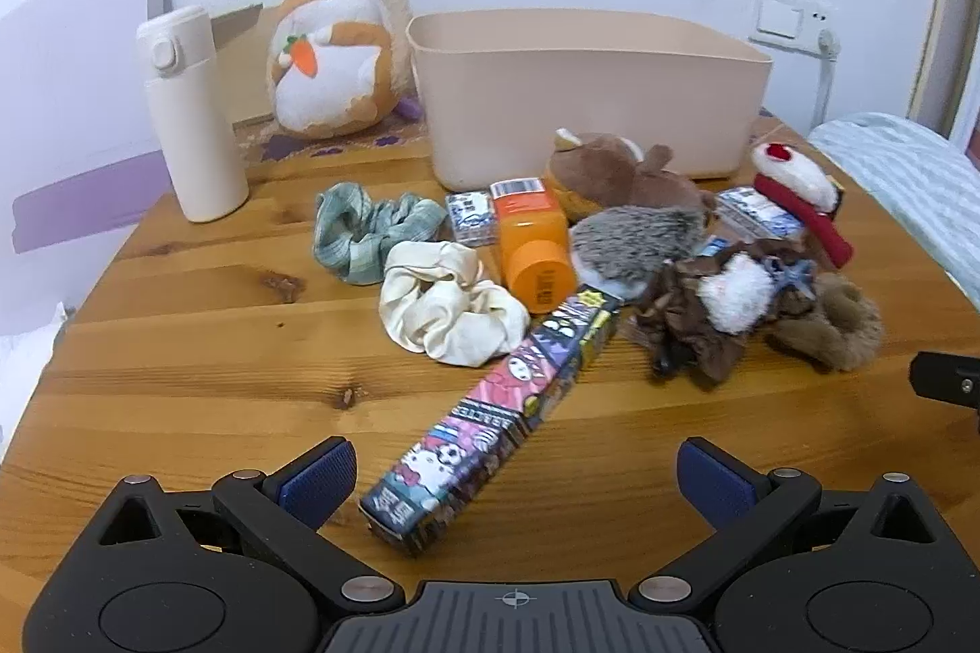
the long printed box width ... 3.2 cm
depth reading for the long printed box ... 20.5 cm
